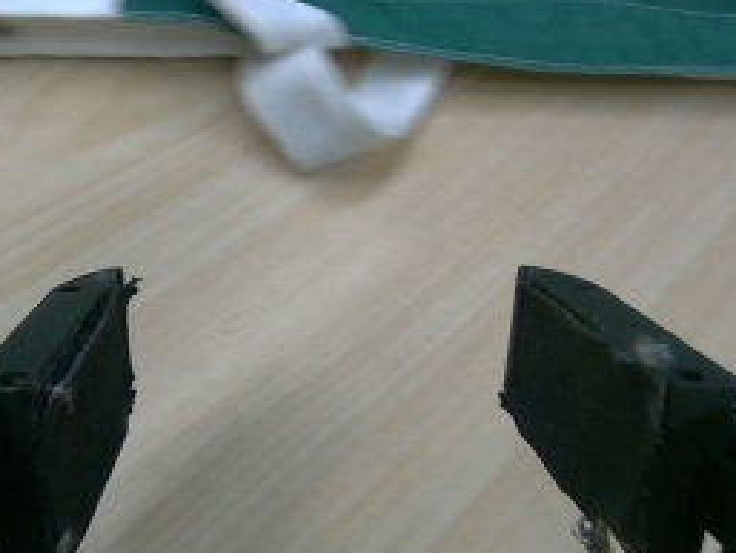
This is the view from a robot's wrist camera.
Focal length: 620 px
The distance from the camera to point (290, 551) is 12.8 centimeters.
Comparing how far point (396, 184) and point (731, 141) are from the camera, the farther is point (731, 141).
Judging by eye, point (599, 222) is 18.9 centimeters from the camera.
In this image, the depth of point (267, 517) is roughly 13.0 centimeters.
The camera sees point (158, 233) at a depth of 16.0 centimeters.
From where the picture was taken, point (482, 540) is about 13.7 centimeters away.
